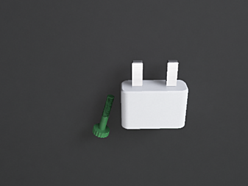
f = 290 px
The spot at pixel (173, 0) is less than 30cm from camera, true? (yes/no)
yes
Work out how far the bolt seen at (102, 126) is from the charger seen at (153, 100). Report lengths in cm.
around 4.4cm
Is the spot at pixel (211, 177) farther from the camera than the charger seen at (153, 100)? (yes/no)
yes
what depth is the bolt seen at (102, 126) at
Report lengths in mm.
around 203mm
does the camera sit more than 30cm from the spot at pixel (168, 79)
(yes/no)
no
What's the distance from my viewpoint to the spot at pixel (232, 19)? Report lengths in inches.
around 6.9in
